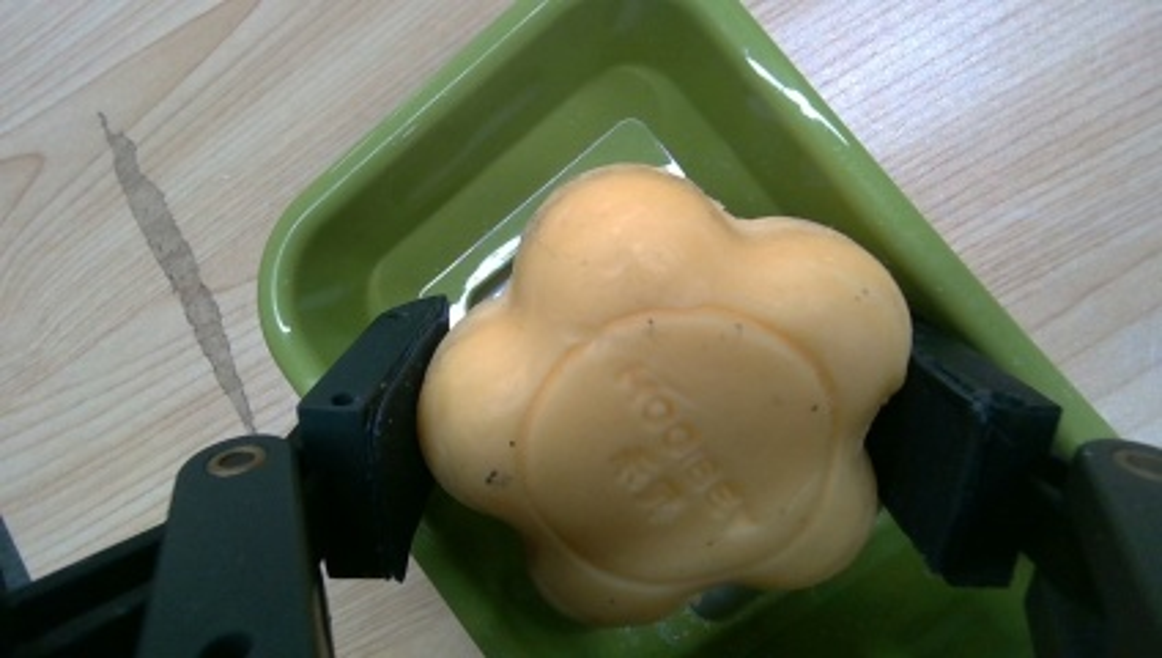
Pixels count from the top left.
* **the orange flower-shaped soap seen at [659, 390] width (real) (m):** 0.058
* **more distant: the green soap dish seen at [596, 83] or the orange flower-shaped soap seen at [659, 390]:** green soap dish
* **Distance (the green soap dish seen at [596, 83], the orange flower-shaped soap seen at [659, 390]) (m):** 0.070
